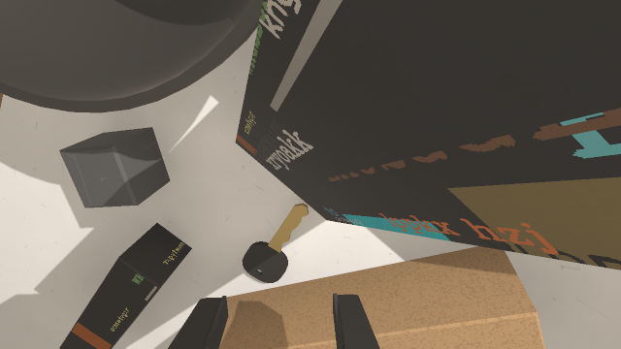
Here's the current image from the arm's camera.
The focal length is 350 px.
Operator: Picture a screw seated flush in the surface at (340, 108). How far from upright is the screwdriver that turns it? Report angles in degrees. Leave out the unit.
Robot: 52
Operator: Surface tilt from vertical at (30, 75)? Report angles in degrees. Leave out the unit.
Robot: 16
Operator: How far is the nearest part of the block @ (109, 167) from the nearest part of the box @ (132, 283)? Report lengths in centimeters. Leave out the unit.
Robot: 2.3
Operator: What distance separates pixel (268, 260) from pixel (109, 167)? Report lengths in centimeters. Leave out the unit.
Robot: 8.4
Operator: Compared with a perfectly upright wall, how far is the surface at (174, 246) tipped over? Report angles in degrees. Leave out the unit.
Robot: 0
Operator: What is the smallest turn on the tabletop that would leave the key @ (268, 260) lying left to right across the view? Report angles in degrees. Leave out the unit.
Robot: 59
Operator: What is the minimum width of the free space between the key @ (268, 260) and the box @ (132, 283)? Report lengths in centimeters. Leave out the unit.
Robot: 2.9
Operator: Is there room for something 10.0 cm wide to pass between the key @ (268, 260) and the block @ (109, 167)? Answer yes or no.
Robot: No
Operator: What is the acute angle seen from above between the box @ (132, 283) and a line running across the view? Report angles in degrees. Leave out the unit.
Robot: 52
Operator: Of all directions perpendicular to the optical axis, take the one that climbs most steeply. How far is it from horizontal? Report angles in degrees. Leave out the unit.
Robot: 26
